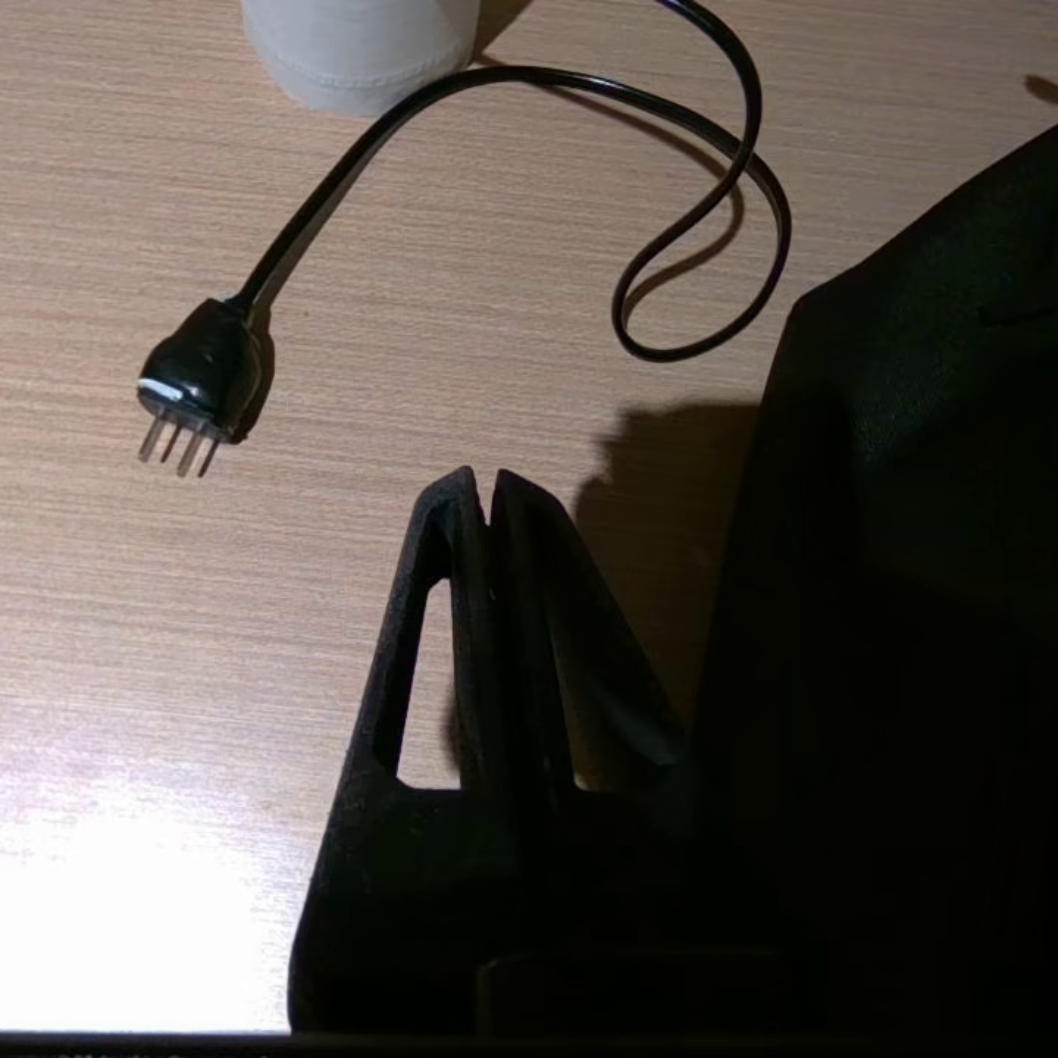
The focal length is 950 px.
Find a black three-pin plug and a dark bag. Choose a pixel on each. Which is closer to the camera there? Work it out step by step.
Black three-pin plug: pixel (203, 372), depth ≈ 26.4 cm
Dark bag: pixel (1020, 717), depth ≈ 16.4 cm
Depths: 16.4 < 26.4
Closer: dark bag
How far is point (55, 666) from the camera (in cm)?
27.0
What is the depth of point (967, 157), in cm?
30.8
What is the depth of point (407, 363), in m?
0.292
